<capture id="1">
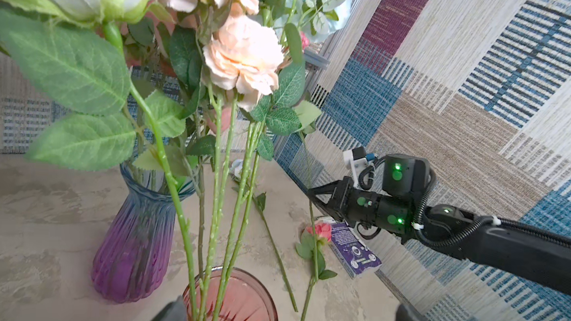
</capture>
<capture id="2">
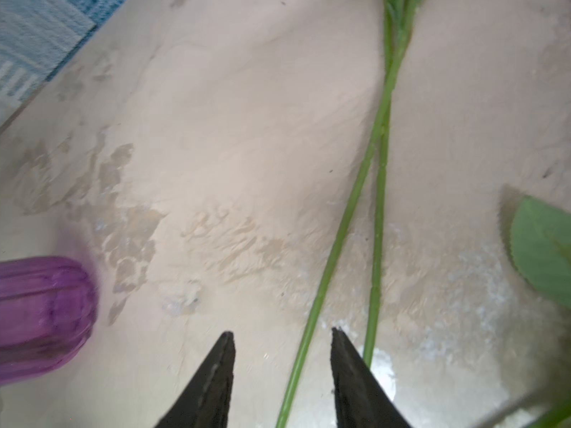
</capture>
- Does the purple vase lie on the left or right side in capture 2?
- left
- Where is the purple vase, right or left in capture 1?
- left
